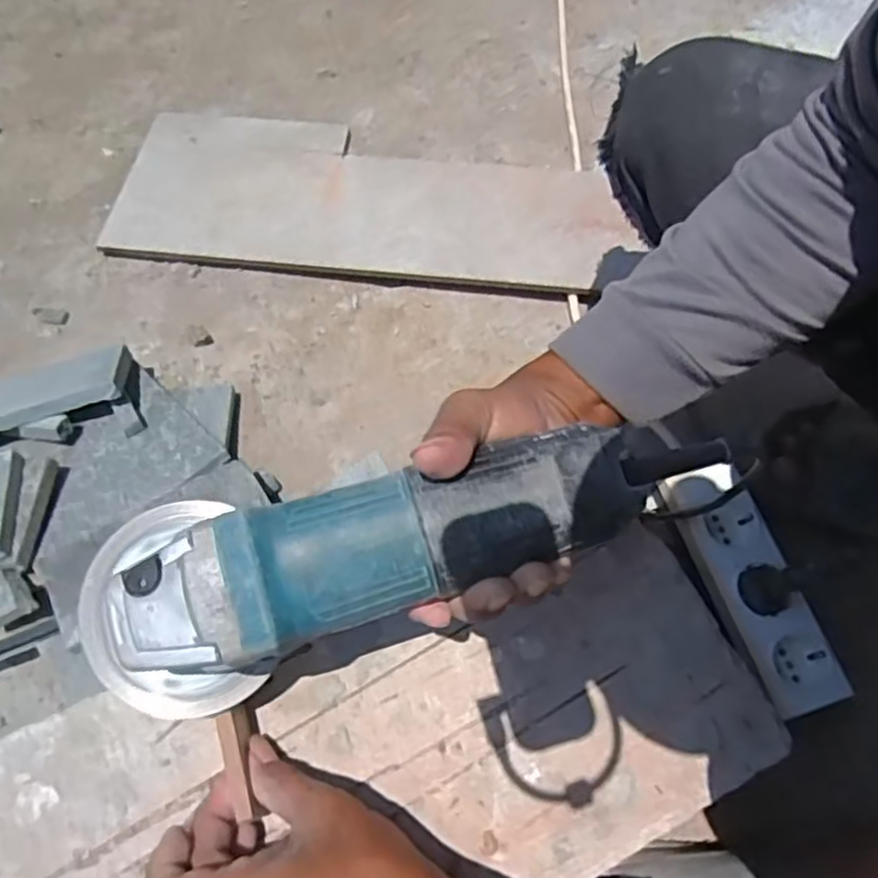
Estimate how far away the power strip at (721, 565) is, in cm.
51.6
